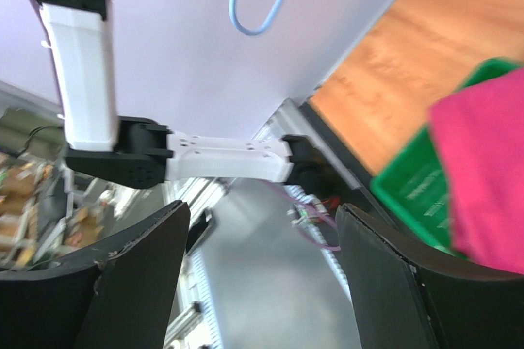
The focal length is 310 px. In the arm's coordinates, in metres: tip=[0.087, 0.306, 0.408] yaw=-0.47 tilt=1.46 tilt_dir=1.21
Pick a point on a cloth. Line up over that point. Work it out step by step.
Cloth: pixel (505, 122)
Going straight down, the gripper lands at: (489, 300)
Offset right in the image ≈ 0.095 m
Offset up in the image ≈ 0.183 m
Image right, in the arm's axes = (cos(yaw), sin(yaw)) = (cos(-0.47), sin(-0.47)) = (0.892, -0.453)
Image up, in the arm's axes = (-sin(yaw), cos(yaw)) = (0.453, 0.892)
Move = offset right * image right + offset up * image up = 0.095 * (0.892, -0.453) + 0.183 * (0.453, 0.892) = (0.168, 0.120) m
Target = tip + move = (0.087, 0.306) + (0.168, 0.120) = (0.255, 0.426) m
Distance to move = sqrt(0.168^2 + 0.120^2) = 0.206 m
Lined up to begin with (within 0.02 m)? 0.206 >= 0.02, so no
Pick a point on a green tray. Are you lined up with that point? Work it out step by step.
Green tray: pixel (410, 188)
Going straight down, the gripper lands at: (489, 300)
Offset right in the image ≈ -0.057 m
Offset up in the image ≈ 0.181 m
Image right, in the arm's axes = (cos(yaw), sin(yaw)) = (cos(-0.47), sin(-0.47)) = (0.892, -0.453)
Image up, in the arm's axes = (-sin(yaw), cos(yaw)) = (0.453, 0.892)
Move = offset right * image right + offset up * image up = -0.057 * (0.892, -0.453) + 0.181 * (0.453, 0.892) = (0.031, 0.187) m
Target = tip + move = (0.087, 0.306) + (0.031, 0.187) = (0.118, 0.493) m
Distance to move = sqrt(0.031^2 + 0.187^2) = 0.190 m
Lined up (within 0.02 m)? 0.190 >= 0.02, so no
